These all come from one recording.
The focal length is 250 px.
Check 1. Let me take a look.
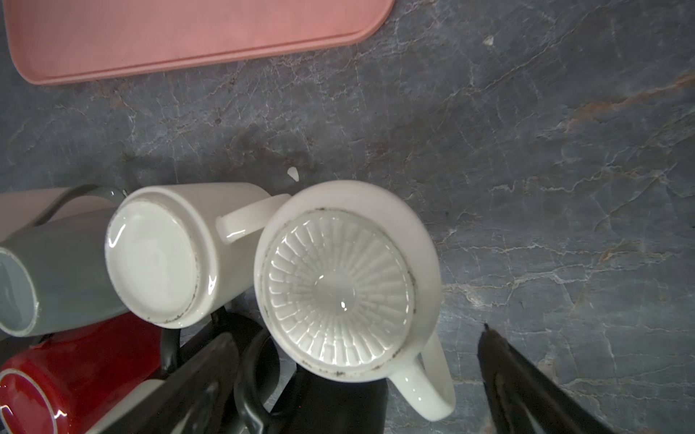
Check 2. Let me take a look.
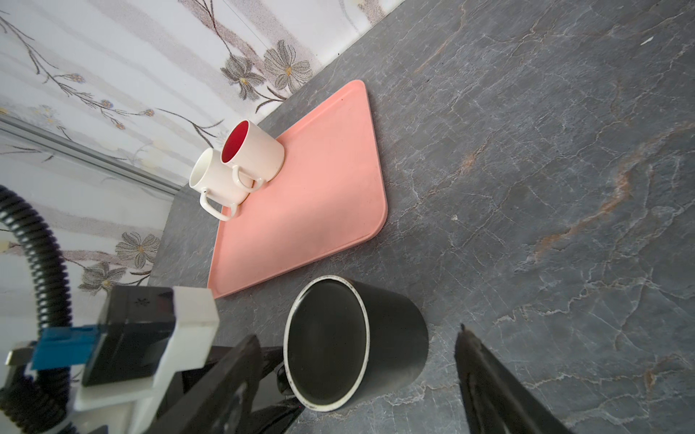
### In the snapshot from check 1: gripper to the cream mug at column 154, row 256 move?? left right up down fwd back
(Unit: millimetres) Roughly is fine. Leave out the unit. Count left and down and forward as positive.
[115, -1, 54]

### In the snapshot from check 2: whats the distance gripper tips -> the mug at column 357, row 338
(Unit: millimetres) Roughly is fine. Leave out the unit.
77

